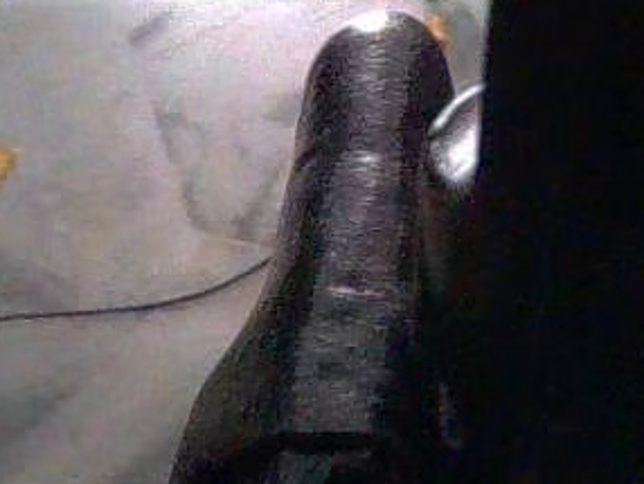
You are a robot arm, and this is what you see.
Q1. Tell me the distance between the camera and the spot at pixel column 190, row 318. Answer in cm. Roughly is fine. Just the number.
A1. 84

Q2. Are the camera and the spot at pixel column 271, row 296 less than 9 centimeters apart? True or false?
A2. true

Q3. How far back from the lens is the spot at pixel column 10, row 147 in cm? Roughly is fine. Just the number.
A3. 95

Q4. Say how far the spot at pixel column 88, row 120 is from the spot at pixel column 48, row 79. Answer in cm. Roughly is fine. Just the number.
A4. 8

Q5. Can you tell how far the spot at pixel column 88, row 120 is from the camera in cm? Roughly is fine. Just the number.
A5. 98

Q6. How far away from the viewer does the spot at pixel column 397, row 174 sit in cm? Roughly is fine. Just the number.
A6. 7

Q7. Looking at this photo, what's the depth of the spot at pixel column 48, row 79 in cm? Roughly is fine. Just the number.
A7. 101

Q8. For this image, determine the depth of the spot at pixel column 115, row 73. Answer in cm. Roughly is fine. Just the number.
A8. 103

